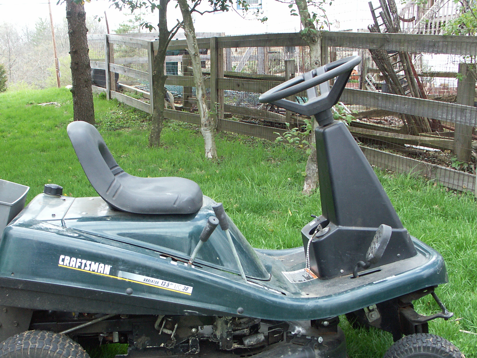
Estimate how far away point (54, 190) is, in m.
2.02
